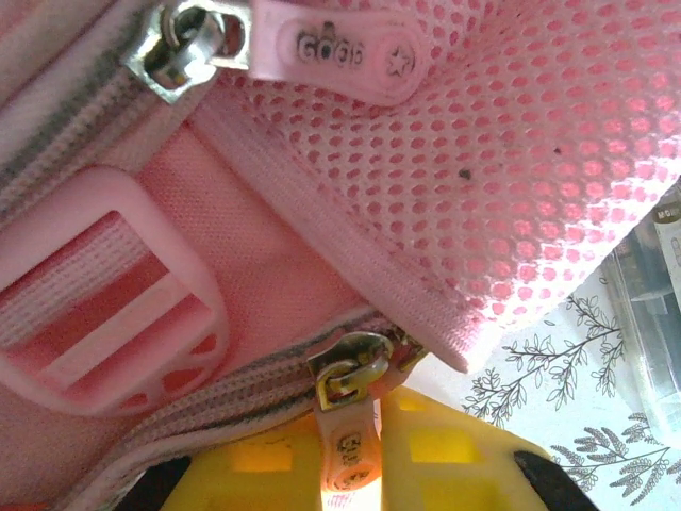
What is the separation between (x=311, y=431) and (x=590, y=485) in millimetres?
159

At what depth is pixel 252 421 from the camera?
0.07m

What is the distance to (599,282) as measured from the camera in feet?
0.61

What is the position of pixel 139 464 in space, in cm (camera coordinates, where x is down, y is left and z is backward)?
(3.7, 3.6, -7.2)

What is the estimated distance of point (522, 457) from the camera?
6.2 centimetres

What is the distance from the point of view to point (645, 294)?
185 millimetres

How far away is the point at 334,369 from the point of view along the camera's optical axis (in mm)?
76

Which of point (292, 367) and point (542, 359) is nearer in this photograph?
point (292, 367)

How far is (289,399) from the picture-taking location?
7.7cm

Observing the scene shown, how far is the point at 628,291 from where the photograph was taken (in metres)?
0.19

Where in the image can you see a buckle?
(108, 287)

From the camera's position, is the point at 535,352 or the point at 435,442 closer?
the point at 435,442

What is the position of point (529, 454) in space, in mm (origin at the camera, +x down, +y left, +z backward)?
(30, -28, -63)

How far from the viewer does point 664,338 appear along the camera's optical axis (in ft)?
0.58

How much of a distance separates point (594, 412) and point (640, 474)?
35 millimetres

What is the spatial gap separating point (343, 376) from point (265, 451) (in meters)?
0.02

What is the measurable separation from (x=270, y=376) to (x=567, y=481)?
50mm
